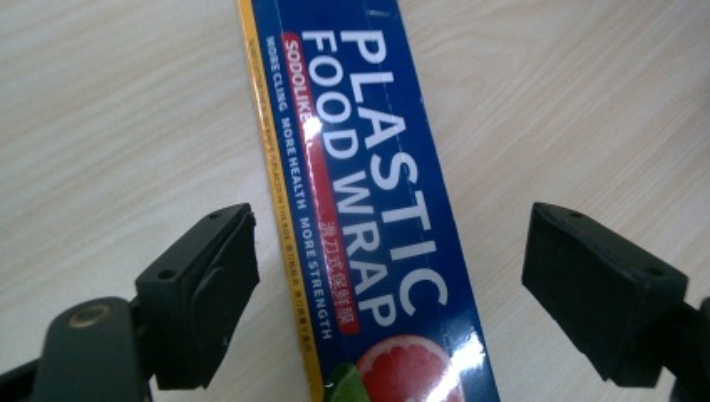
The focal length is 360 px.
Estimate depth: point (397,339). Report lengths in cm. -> 9.3 centimeters
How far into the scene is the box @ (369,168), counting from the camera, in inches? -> 4.0 inches
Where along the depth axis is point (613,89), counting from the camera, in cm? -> 19.0 centimeters
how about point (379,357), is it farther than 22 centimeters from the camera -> no
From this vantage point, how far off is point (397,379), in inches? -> 3.6 inches
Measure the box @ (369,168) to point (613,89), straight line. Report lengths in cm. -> 16.7 centimeters
